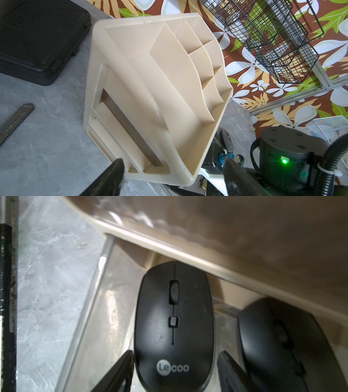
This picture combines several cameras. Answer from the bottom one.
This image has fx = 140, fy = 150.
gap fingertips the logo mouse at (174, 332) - 1.8 centimeters.
